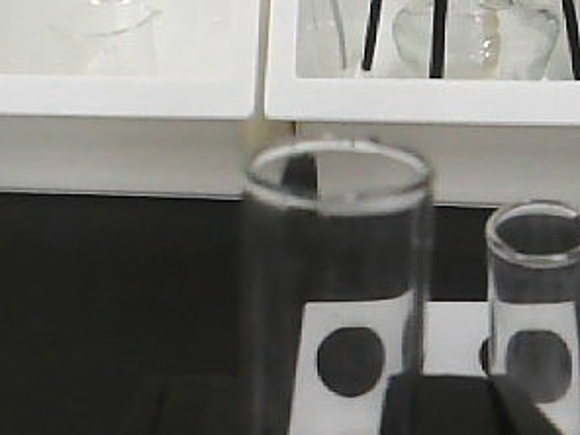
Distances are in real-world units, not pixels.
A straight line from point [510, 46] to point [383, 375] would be 36.3 centimetres long.
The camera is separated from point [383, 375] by 10.6 centimetres.
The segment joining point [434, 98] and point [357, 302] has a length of 27.4 centimetres.
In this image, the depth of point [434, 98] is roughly 36.5 centimetres.
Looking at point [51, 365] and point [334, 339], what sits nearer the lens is point [334, 339].
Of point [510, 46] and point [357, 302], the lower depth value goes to point [357, 302].
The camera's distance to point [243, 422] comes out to 9.8 centimetres.
